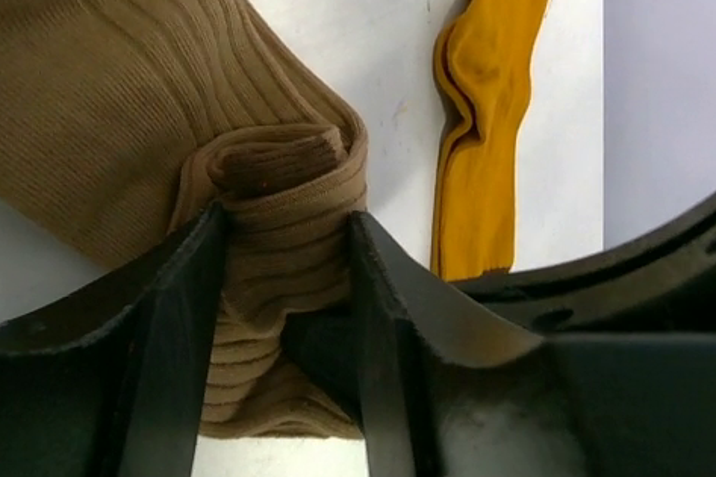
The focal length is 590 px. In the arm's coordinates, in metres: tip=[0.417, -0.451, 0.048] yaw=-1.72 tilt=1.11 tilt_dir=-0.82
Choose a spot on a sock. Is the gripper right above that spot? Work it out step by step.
Sock: at (35, 12)
Spot straight below the gripper: (284, 222)
Offset right in the picture ≈ -0.050 m
Offset up in the picture ≈ 0.049 m
Picture right, in the arm's axes = (cos(yaw), sin(yaw)) = (cos(-1.72), sin(-1.72)) = (-0.149, -0.989)
Picture up, in the arm's axes = (-sin(yaw), cos(yaw)) = (0.989, -0.149)
Move = offset right × picture right + offset up × picture up = -0.050 × (-0.149, -0.989) + 0.049 × (0.989, -0.149) = (0.056, 0.042) m
Goal = tip + move = (0.417, -0.451) + (0.056, 0.042) = (0.473, -0.409) m
Distance to move = √(0.056² + 0.042²) = 0.070 m
Lined up (within 0.02 m)? 0.070 ≥ 0.02, so no
